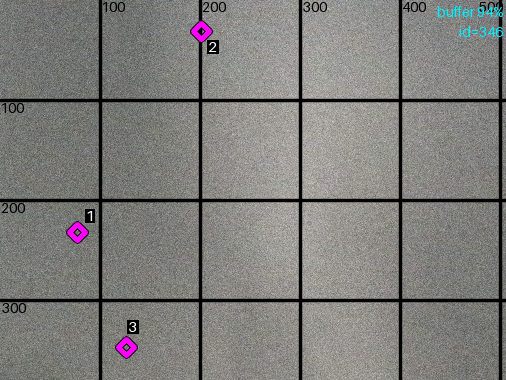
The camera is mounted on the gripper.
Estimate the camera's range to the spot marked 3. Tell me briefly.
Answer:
Looks like 0.135 m.
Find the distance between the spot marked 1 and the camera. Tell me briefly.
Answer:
About 0.144 m.
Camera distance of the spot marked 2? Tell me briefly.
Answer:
0.168 m or so.
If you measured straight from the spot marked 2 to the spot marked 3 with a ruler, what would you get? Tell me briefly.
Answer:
Just about 0.081 m.
